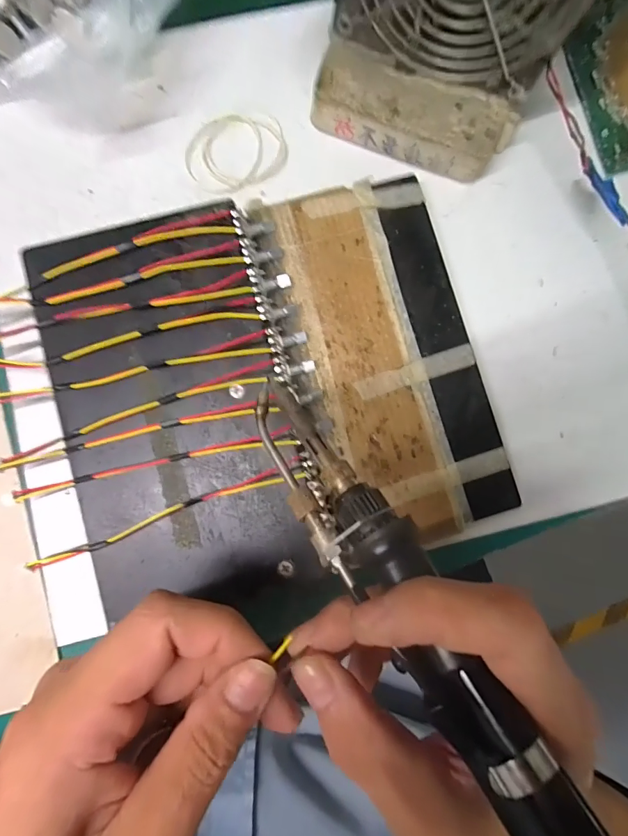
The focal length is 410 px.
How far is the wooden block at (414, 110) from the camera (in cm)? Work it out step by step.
Endpoints: (316, 78), (505, 148)
Real size ≈ 12.2 cm
Size in pixels = √((505 − 316)² + (148 − 78)²) = 202 px
Depth = focal length × real size ÷ size in pixels = 410 × 12.2 ÷ 202 = 24.8 cm
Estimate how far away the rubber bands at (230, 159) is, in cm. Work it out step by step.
Endpoints: (184, 154), (288, 154)
Real size ≈ 6.4 cm
Size in pixels = 288 − 184 = 104 px
Depth = focal length × real size ÷ size in pixels = 410 × 6.4 ÷ 104 = 25.2 cm
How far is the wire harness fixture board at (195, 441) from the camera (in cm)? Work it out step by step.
Endpoints: (6, 466), (508, 463)
Real size ≈ 27.7 cm
Size in pixels = √((508 − 6)² + (466 − 463)²) = 502 px
Depth = focal length × real size ÷ size in pixels = 410 × 27.7 ÷ 502 = 22.6 cm
